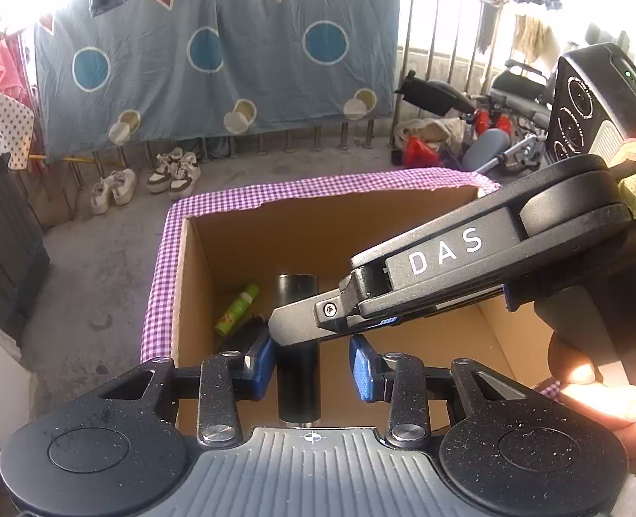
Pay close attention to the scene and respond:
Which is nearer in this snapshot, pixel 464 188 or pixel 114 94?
pixel 464 188

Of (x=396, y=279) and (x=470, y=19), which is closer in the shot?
(x=396, y=279)

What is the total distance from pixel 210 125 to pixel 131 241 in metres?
0.623

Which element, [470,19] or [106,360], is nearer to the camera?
[106,360]

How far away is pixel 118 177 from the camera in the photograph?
1.221 meters

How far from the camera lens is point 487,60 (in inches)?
53.01

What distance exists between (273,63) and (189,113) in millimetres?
418

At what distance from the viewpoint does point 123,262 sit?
96.3 centimetres

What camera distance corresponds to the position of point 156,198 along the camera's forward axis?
1226mm

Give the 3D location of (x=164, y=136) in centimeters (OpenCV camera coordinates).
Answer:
(-68.9, -55.5, 125.4)

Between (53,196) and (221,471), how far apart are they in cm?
170.9

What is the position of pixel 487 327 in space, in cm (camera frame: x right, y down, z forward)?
(18.0, 7.2, 30.3)

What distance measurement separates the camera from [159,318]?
0.300m

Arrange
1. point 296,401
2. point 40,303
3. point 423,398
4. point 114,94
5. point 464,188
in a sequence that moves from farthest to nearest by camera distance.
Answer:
1. point 114,94
2. point 40,303
3. point 464,188
4. point 296,401
5. point 423,398

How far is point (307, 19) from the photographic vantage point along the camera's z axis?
3.490 ft

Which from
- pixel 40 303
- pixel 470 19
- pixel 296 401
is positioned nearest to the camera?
pixel 296 401

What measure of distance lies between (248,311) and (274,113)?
1254 mm

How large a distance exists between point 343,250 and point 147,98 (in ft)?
4.220

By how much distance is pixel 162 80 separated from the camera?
1080 millimetres

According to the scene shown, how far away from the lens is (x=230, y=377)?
3.35 inches

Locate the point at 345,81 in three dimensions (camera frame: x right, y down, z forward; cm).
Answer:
(12.5, -80.4, 129.8)

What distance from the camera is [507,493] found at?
3.8 cm

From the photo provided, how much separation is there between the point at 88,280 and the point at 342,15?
1.431m
